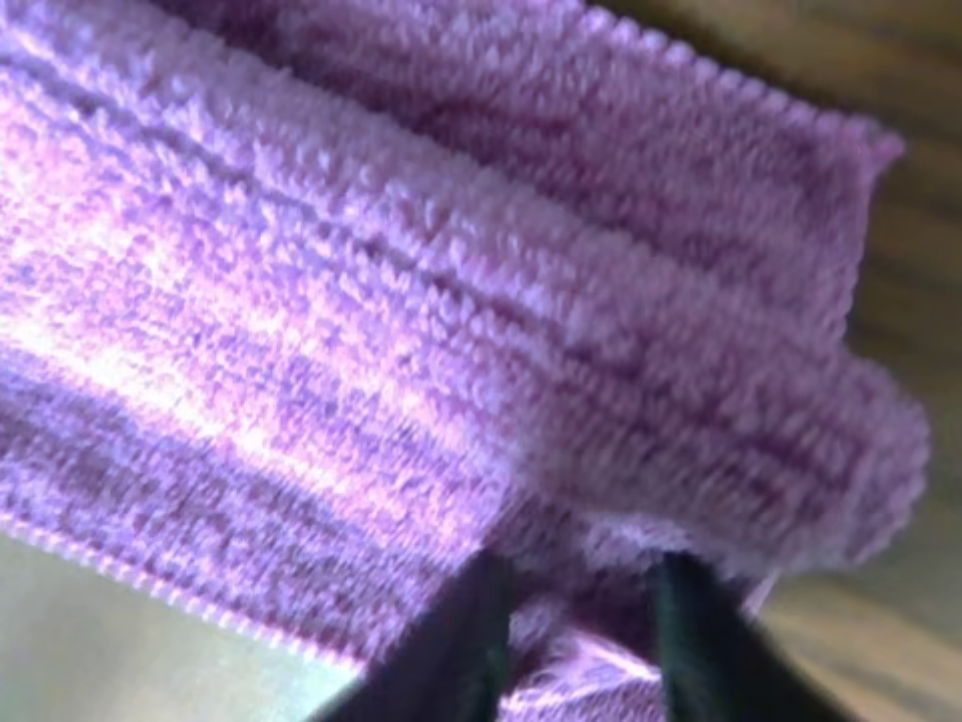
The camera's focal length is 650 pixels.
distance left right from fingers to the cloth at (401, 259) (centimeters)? 1.8 left
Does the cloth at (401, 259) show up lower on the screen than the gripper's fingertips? no
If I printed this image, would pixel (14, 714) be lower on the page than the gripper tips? yes
